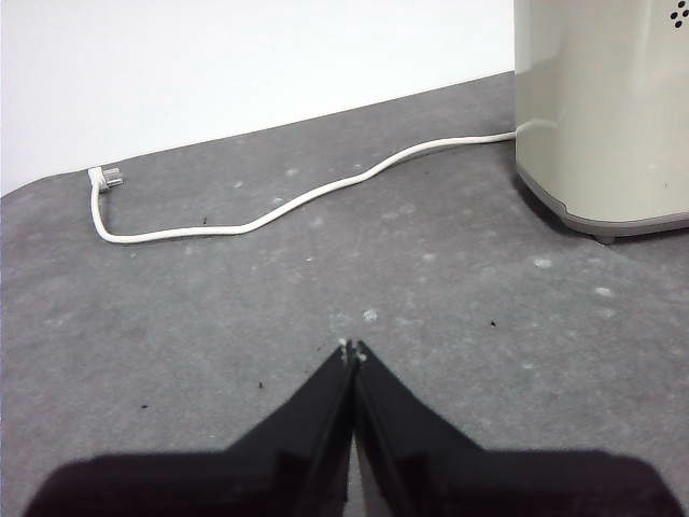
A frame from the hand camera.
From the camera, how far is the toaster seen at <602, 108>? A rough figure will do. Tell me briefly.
The depth is 29 cm.
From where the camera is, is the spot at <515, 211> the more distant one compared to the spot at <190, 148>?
nope
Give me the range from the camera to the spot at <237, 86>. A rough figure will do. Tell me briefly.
About 71 cm.
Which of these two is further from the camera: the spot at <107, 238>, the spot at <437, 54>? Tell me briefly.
The spot at <437, 54> sits farther back.
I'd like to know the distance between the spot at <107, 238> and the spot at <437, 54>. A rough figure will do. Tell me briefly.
About 53 cm, straight-line.
